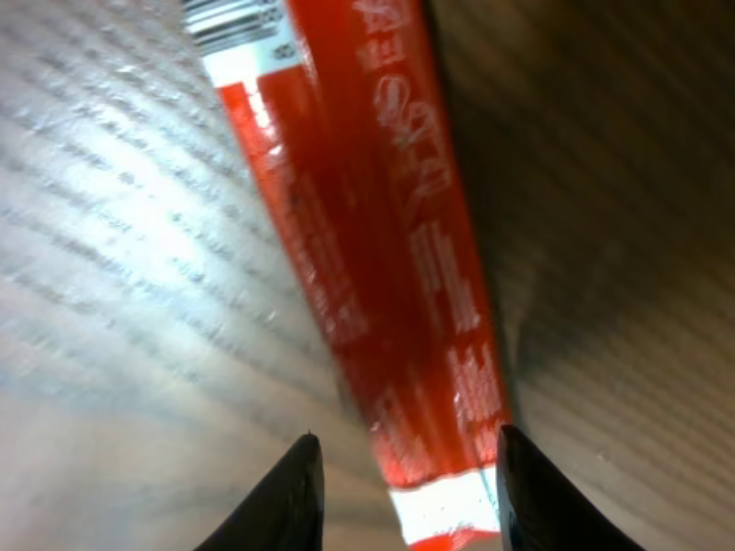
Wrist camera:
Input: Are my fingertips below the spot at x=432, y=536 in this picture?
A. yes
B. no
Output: B
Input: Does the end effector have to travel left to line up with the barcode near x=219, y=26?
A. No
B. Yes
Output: B
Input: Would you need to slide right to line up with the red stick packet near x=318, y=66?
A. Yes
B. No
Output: B
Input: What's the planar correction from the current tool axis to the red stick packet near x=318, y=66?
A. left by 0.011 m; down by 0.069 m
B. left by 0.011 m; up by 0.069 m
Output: B
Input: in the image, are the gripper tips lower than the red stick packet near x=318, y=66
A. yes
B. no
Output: A
